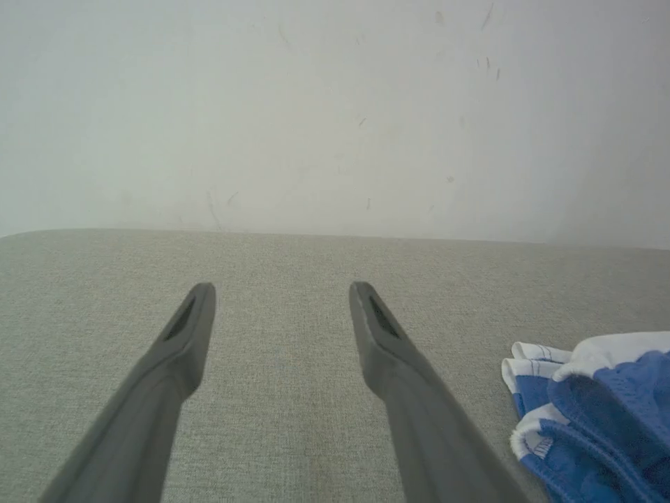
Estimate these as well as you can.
Prompt: Give the depth of the garment seen at 631,413 relative to the camera.
Options: 8.9 cm | 16.4 cm
Response: 16.4 cm

Prompt: Give the depth of the surface at 151,410 relative to the camera.
Options: 10.9 cm | 33.4 cm | 19.1 cm | 6.3 cm
Response: 6.3 cm

Prompt: How much distance lies between the garment seen at 631,413 and the surface at 350,157, point to point?
Options: 75.0 cm | 26.9 cm | 44.9 cm
Response: 44.9 cm

Prompt: Please identify which of the surface at 407,163 and the surface at 509,282 is nearest the camera.
Options: the surface at 509,282 | the surface at 407,163
Response: the surface at 509,282

Prompt: How far is the surface at 447,251 from where the picture was taken?
Options: 24.9 cm | 42.8 cm
Response: 42.8 cm

Prompt: Determine the distance from the surface at 131,39 to the surface at 151,410.
Options: 149.2 cm | 89.8 cm | 54.0 cm
Response: 54.0 cm

